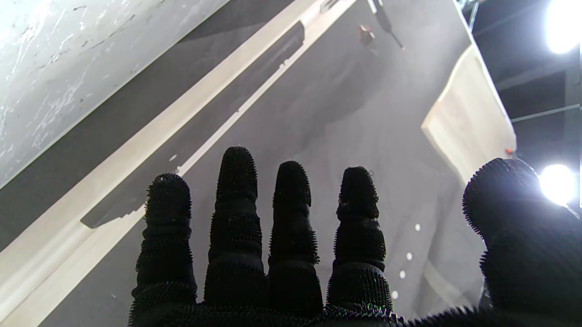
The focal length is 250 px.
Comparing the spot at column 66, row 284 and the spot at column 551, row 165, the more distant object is the spot at column 551, row 165.
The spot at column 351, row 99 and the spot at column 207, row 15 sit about thirty-eight centimetres from each other.
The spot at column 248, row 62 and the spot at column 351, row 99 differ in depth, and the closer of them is the spot at column 248, row 62.
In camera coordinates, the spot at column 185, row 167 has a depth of forty-four centimetres.
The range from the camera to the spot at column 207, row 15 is forty-seven centimetres.
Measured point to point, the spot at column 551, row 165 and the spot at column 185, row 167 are three hundred twenty-four centimetres apart.
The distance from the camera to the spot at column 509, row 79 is two hundred seventy-seven centimetres.
